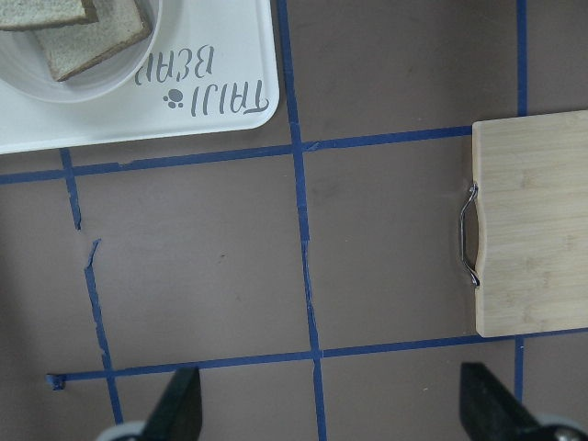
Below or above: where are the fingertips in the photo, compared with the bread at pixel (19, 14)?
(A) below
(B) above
A
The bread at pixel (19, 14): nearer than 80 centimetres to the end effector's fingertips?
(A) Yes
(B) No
A
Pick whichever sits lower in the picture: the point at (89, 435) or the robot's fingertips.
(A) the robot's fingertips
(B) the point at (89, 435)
B
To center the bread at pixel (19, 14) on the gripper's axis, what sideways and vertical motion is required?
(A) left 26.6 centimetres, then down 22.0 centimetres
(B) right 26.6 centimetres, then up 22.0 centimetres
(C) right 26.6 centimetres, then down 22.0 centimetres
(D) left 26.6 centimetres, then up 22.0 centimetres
D
